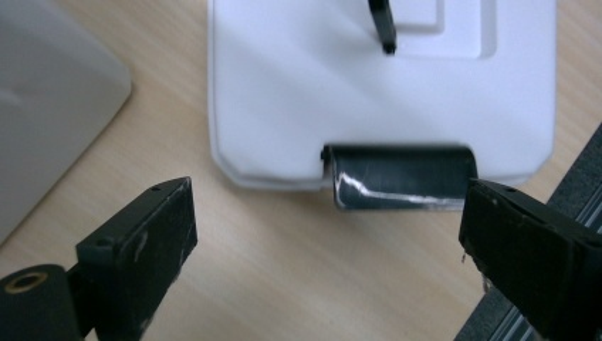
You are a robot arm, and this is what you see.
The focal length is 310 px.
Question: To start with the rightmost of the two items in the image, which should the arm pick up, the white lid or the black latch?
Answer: the black latch

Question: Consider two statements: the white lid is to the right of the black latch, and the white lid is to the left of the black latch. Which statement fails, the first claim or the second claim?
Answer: the first claim

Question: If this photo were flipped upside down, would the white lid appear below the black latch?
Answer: yes

